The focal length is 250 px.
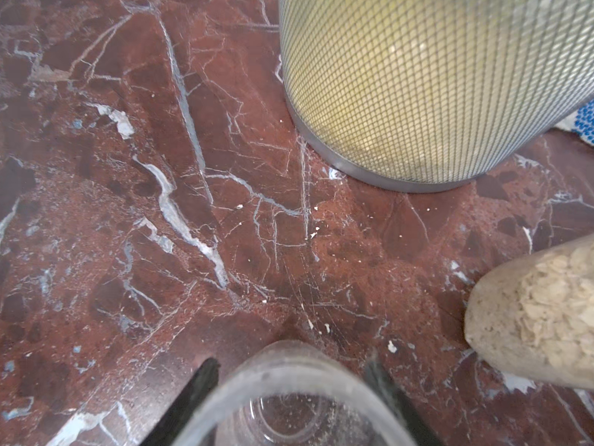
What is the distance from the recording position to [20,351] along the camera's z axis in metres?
0.148

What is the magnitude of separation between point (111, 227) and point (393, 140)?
0.203m

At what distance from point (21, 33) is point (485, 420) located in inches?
19.13

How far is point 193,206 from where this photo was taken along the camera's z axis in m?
0.190

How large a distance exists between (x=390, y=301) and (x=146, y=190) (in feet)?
0.639

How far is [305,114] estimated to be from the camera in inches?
7.64

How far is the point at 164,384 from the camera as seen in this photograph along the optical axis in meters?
0.148

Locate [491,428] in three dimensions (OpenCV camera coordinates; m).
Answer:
(0.115, 0.113, 0.153)

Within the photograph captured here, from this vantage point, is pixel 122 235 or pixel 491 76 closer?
pixel 491 76

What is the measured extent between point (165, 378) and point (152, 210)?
4.21 inches

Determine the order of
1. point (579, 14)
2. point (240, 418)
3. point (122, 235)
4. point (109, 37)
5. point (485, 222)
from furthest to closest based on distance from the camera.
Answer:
1. point (109, 37)
2. point (485, 222)
3. point (122, 235)
4. point (240, 418)
5. point (579, 14)

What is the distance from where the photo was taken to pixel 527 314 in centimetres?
12.9

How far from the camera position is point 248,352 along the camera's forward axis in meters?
0.157

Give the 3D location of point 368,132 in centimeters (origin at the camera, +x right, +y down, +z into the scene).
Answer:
(4.5, -5.4, 16.4)

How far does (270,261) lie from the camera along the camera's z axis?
0.179 meters

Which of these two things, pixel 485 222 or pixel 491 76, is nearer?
pixel 491 76

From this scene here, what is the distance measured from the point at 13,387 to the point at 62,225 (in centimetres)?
9.5

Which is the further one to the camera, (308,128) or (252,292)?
(308,128)

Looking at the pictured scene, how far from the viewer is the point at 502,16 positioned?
9.4cm

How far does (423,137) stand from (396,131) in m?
0.015

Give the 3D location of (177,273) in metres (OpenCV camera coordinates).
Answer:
(-0.083, 0.032, 0.171)

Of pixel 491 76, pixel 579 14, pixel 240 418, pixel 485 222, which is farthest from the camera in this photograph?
pixel 485 222

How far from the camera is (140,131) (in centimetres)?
21.0
